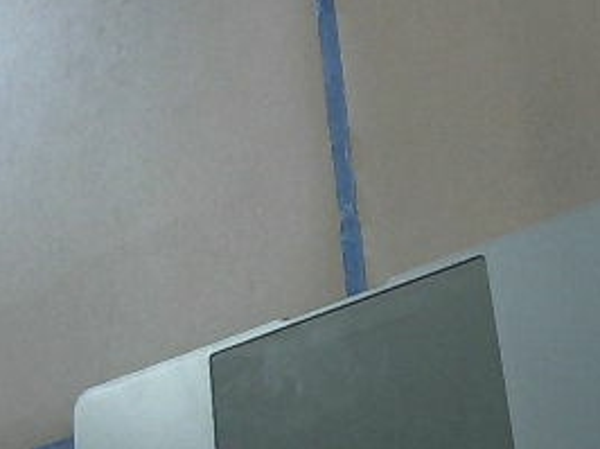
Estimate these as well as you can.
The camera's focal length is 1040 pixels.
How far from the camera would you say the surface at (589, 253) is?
33.9 centimetres
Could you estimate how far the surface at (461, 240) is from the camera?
38.5 centimetres
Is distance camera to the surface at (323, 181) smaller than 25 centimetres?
No
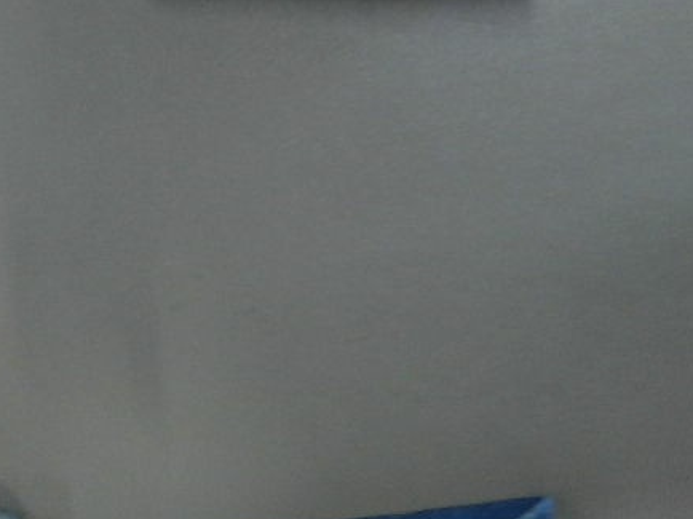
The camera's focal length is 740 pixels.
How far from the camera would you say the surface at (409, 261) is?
22.6 centimetres
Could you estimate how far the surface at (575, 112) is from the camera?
22.2 centimetres
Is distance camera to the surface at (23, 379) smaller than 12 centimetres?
No
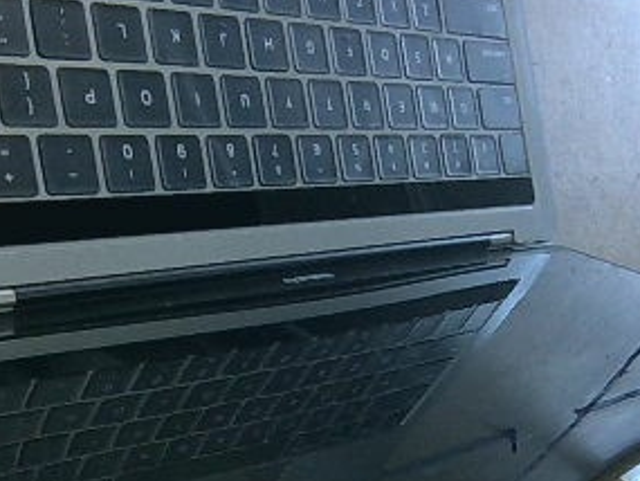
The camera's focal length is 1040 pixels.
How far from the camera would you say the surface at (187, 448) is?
20.9 centimetres
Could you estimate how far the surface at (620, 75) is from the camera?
52.4 centimetres
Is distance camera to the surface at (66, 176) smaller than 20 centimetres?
No
